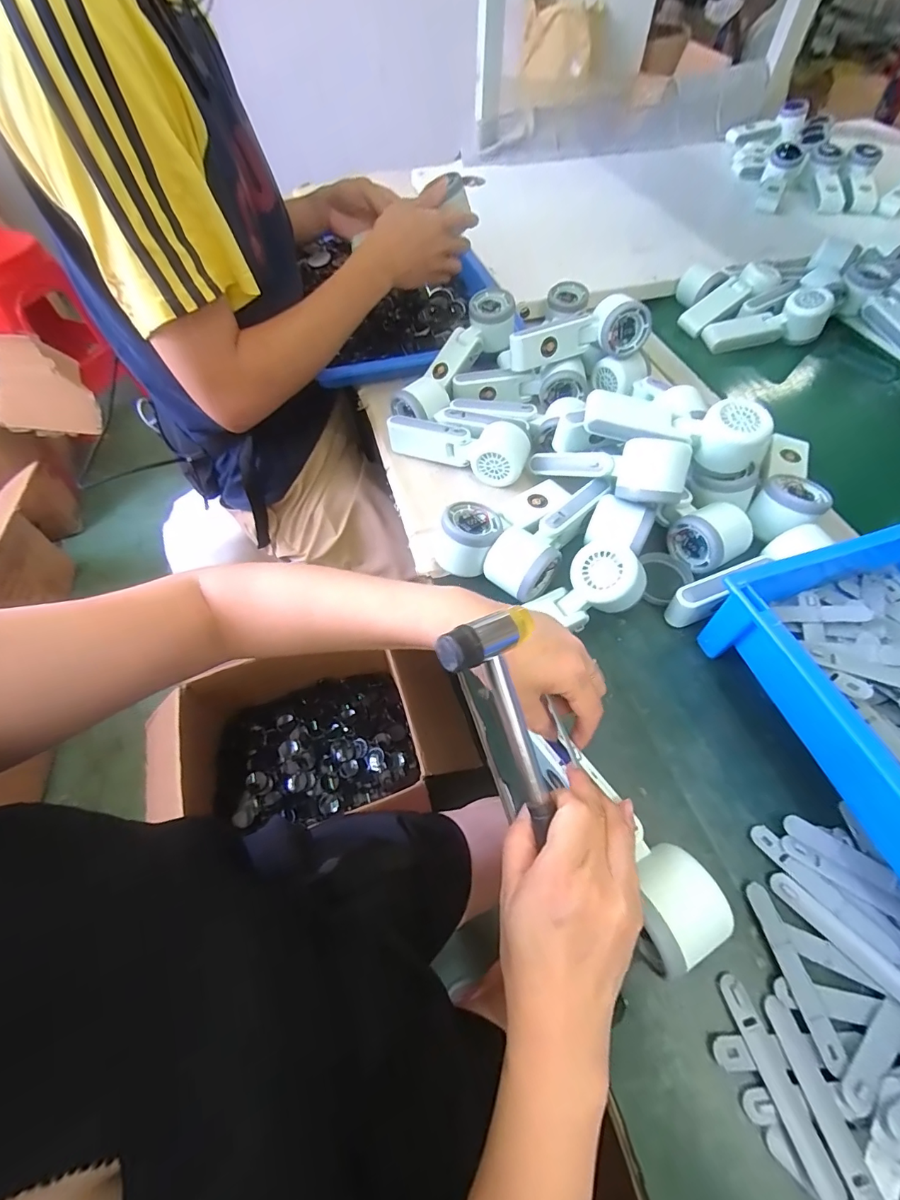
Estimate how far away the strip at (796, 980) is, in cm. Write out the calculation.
Edge pixels: (754, 882), (841, 1072)
Actual span ≈ 13.3 cm
Span in the image = √((841 − 754)² + (1072 − 882)²) = 209 px
Focal length ≈ 460 px
Depth = focal length × actual span ÷ span in the image = 460 × 13.3 ÷ 209 = 29.3 cm
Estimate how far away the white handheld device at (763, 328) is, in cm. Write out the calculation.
Edge pixels: (710, 352), (835, 300)
Actual span ≈ 19.7 cm
Span in the image = √((835 − 710)² + (352 − 300)²) = 135 px
Depth = focal length × actual span ÷ span in the image = 460 × 19.7 ÷ 135 = 67.1 cm
